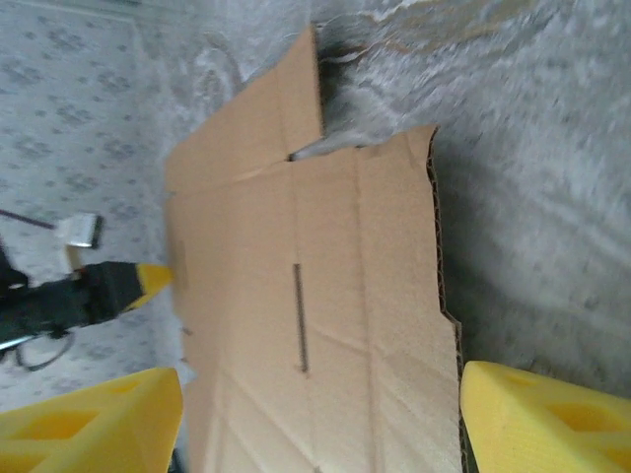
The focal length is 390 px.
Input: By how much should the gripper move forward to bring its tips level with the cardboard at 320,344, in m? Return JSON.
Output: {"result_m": 0.070}
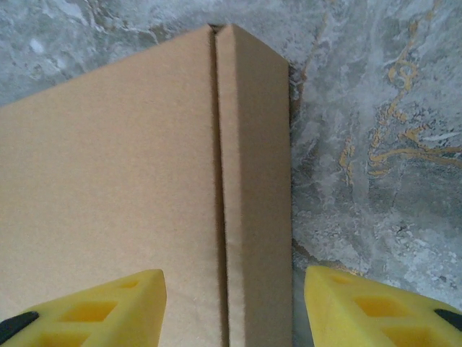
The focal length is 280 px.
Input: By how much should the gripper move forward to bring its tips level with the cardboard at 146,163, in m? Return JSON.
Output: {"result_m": 0.044}
